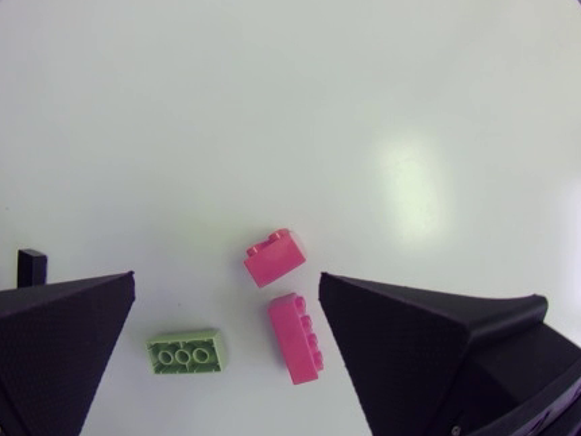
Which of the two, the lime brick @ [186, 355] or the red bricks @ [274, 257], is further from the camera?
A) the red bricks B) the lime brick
B
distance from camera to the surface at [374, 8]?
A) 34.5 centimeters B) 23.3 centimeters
B
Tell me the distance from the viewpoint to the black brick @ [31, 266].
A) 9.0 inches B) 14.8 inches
A
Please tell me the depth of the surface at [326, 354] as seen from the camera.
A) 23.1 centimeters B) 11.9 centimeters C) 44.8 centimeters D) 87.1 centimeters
A
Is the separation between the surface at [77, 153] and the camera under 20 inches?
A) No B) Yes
B
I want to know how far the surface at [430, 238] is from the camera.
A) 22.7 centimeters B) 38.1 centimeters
A
